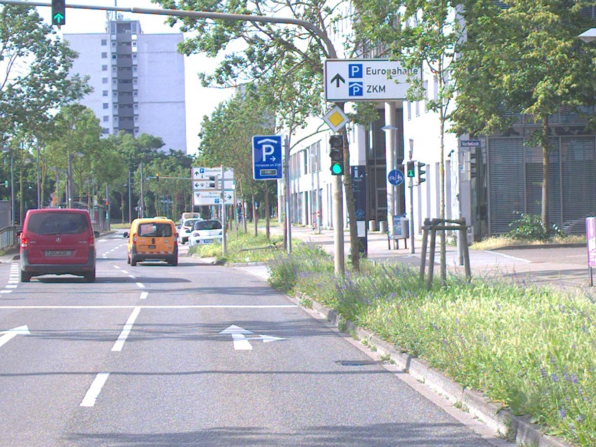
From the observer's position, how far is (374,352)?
19.9 meters

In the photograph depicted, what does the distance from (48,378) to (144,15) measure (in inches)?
703

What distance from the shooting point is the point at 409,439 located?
12124 mm

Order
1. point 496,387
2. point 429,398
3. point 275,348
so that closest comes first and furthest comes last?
point 496,387 → point 429,398 → point 275,348

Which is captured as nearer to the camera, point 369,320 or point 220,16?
point 369,320

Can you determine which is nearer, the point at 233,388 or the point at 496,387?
the point at 496,387

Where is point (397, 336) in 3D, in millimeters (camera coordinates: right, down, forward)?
(1140, 1289, 19448)

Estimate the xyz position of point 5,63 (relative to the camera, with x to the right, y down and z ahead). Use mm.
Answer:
(-13292, -7221, 77220)

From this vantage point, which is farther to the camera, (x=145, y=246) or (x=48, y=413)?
(x=145, y=246)

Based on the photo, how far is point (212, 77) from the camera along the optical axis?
37.3 meters

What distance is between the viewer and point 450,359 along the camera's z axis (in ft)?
51.6

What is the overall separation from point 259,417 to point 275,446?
1726 millimetres

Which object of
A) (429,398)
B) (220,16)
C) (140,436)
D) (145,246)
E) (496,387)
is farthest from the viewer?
(145,246)

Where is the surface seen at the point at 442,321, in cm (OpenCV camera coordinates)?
(169, 114, 1970)

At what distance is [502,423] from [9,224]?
63889 mm

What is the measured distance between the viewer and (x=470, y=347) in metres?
16.1

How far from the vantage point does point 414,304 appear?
22.2m

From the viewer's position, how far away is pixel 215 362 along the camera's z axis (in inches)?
729

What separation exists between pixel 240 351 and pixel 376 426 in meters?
7.36

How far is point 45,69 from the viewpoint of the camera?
7379 cm

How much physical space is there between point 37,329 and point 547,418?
13.9 meters

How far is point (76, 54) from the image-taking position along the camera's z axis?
246ft

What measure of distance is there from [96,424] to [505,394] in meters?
3.12
